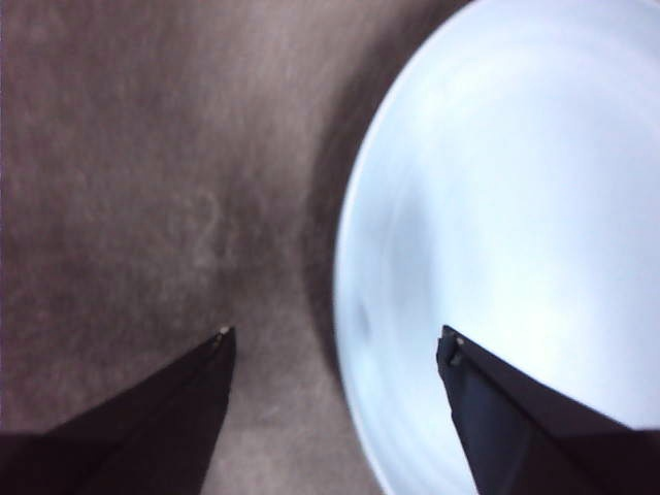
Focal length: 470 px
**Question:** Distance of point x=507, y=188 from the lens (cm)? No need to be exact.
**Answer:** Its depth is about 17 cm.

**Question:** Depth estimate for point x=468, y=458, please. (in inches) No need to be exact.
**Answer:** That's 5 in.

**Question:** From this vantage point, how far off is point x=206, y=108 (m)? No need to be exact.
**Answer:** I'd estimate 0.14 m.

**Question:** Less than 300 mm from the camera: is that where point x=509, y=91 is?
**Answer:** yep

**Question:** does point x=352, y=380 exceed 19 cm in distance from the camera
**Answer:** nope

